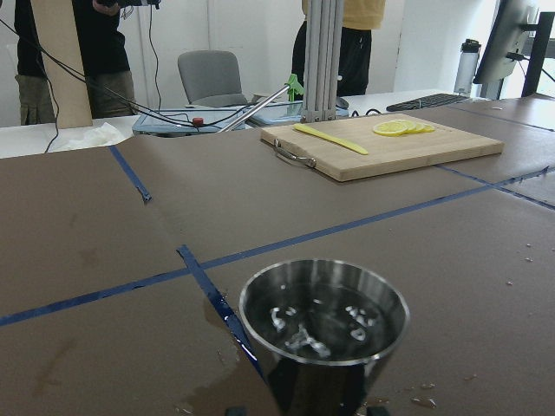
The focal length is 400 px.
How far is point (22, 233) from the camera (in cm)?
38.8
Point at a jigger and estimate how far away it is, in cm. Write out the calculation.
Pixel: (310, 329)
Edge pixels: (250, 337), (401, 337)
Size in the image = 401 - 250 = 151 px
Physical size ≈ 7.5 cm
Depth = focal length × physical size / size in the image = 400 × 7.5 / 151 = 19.9 cm
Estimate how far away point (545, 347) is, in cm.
26.4
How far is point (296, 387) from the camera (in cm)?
17.8
